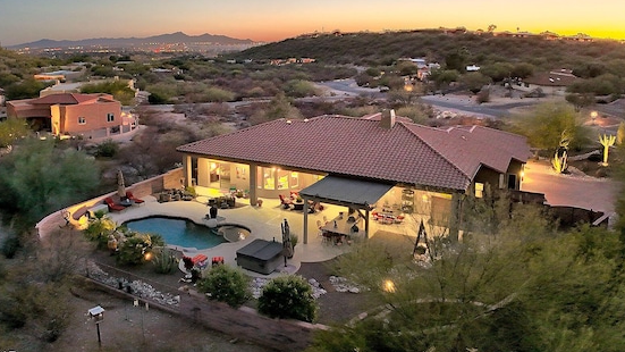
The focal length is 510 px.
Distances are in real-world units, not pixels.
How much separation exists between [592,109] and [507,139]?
21.3 m

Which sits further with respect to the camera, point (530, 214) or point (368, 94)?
point (368, 94)

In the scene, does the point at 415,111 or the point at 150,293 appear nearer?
the point at 150,293

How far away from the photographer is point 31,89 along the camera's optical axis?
59462 millimetres

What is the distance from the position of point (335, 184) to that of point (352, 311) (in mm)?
6362

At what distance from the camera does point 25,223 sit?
2269 cm

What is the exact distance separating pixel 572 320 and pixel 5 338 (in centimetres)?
1313

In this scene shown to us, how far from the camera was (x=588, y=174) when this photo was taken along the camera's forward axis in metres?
28.8

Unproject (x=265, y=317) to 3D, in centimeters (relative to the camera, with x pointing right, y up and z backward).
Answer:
(-122, -369, -1341)

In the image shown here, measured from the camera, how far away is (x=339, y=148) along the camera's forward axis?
22.2m

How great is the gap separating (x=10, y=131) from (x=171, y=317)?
2806 centimetres

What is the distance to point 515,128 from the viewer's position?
32.2 meters

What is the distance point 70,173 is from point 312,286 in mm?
14971

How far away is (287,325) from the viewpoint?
13.1 metres

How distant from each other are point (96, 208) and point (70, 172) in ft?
10.5

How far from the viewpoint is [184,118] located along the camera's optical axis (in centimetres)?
4737

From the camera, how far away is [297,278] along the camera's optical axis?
1381cm

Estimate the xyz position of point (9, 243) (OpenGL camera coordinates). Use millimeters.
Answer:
(-11738, -2616, -19512)

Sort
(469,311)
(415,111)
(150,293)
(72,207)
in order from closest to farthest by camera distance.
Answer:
(469,311)
(150,293)
(72,207)
(415,111)

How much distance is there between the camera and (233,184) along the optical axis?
83.6ft

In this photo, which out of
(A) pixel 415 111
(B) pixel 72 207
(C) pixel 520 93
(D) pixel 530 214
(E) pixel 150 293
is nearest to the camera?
(D) pixel 530 214

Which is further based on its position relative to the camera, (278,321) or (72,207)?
(72,207)

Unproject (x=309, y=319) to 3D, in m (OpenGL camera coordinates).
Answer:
(-0.09, -3.71, -13.33)
